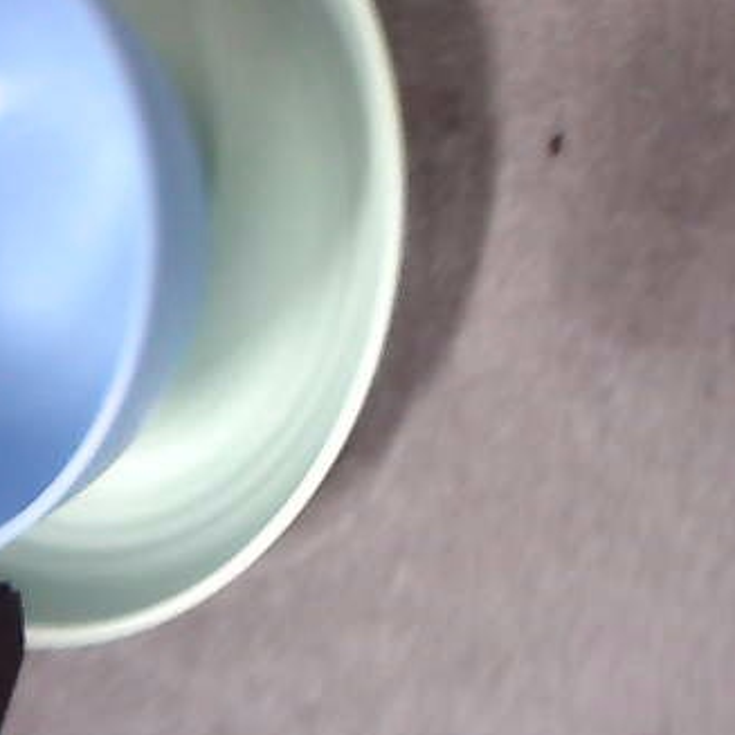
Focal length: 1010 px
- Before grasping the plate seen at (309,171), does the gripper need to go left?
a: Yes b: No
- a
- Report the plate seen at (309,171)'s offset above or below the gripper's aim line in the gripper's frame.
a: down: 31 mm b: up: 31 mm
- b
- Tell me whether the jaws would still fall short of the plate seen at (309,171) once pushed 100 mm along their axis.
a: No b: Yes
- b
